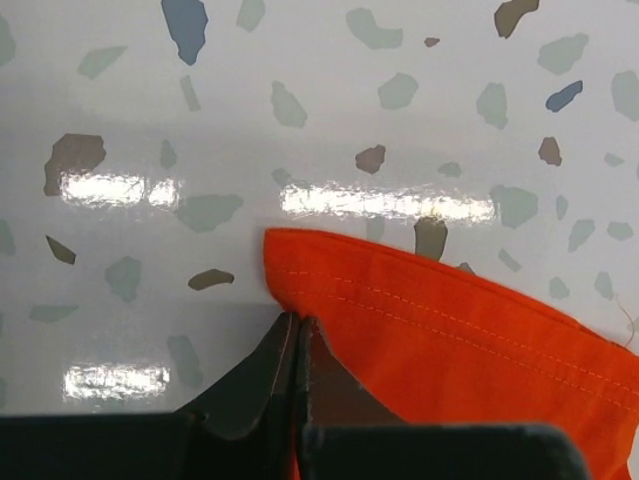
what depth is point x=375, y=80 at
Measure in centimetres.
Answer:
Along the camera's viewing axis, point x=375, y=80 is 14.8 centimeters out.
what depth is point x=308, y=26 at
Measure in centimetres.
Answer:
Along the camera's viewing axis, point x=308, y=26 is 14.3 centimeters out.
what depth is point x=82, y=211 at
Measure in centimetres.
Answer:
Along the camera's viewing axis, point x=82, y=211 is 13.7 centimeters out.
